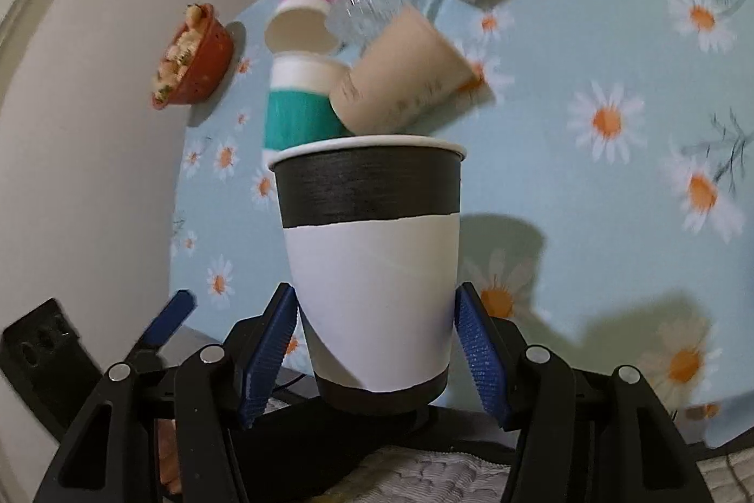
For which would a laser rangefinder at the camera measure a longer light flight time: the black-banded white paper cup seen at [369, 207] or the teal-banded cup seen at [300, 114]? the teal-banded cup
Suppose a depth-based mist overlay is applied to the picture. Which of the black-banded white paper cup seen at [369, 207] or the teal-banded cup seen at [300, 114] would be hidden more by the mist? the teal-banded cup
